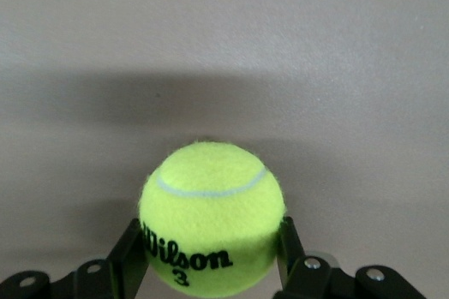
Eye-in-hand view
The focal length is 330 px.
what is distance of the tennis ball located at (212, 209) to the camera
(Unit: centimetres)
Its depth is about 12.3 centimetres.
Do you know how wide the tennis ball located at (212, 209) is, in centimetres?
About 5.7 centimetres across.
